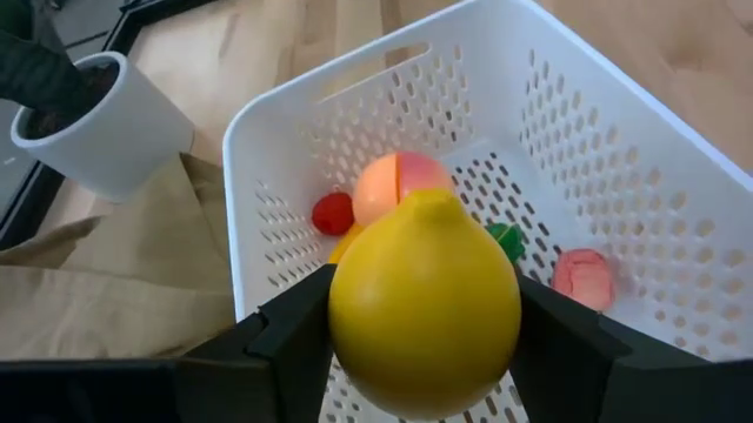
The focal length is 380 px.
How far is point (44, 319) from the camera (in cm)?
27.6
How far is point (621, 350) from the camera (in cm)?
6.0
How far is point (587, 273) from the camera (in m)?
0.185
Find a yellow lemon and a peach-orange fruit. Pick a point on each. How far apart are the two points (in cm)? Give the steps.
Yellow lemon: pixel (424, 308), depth: about 7.2 cm
Peach-orange fruit: pixel (399, 185), depth: about 19.6 cm
Gap in the image plane: about 3.3 cm
Depth gap = 19.6 - 7.2 = 12.4 cm
Straight-line distance = sqrt(gap in the image plane^2 + depth gap^2) = sqrt(3.3^2 + 12.4^2) = 12.8 cm
